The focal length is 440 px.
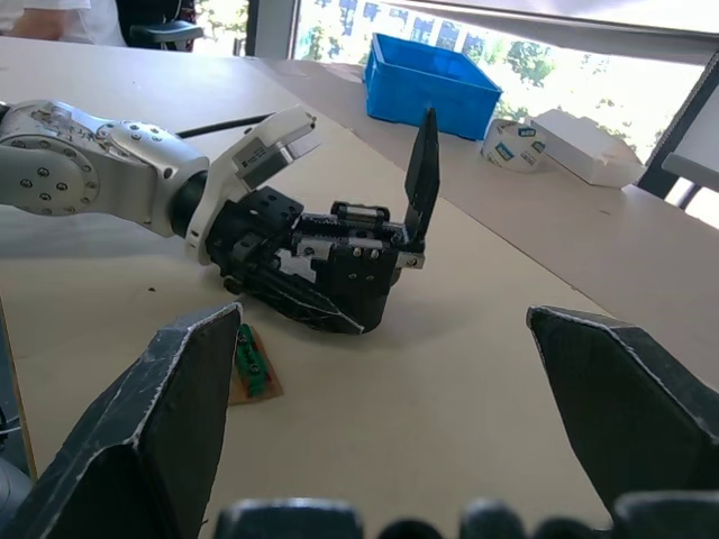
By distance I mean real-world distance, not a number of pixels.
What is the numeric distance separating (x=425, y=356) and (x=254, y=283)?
0.111 metres

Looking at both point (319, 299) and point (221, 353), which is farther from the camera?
point (319, 299)

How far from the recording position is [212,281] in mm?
291

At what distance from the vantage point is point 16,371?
0.211 m

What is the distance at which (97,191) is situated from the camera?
10.13 inches

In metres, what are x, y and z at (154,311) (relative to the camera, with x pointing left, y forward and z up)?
(0.123, 0.260, -0.026)

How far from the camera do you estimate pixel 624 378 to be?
7.0cm

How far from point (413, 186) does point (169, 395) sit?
0.196 m

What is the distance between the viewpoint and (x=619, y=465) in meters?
0.071

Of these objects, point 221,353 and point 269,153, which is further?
point 269,153

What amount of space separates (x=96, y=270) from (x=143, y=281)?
3.1 centimetres

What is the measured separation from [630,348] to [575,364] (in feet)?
0.047

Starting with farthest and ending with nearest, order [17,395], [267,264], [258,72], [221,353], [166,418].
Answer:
[258,72]
[267,264]
[17,395]
[221,353]
[166,418]

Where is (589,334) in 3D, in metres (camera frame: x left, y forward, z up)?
(-0.042, 0.080, -0.012)

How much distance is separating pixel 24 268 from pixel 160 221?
85 mm

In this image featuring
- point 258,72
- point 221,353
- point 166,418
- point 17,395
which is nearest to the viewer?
point 166,418

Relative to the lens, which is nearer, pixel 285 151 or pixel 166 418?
pixel 166 418

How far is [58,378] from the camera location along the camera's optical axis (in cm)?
21.1

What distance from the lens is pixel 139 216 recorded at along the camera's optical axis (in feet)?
0.893

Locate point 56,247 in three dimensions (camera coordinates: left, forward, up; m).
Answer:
(0.202, 0.287, 0.014)

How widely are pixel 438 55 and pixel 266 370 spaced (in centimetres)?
76.2

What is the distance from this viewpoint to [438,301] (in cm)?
31.4

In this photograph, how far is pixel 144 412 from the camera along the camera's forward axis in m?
0.060
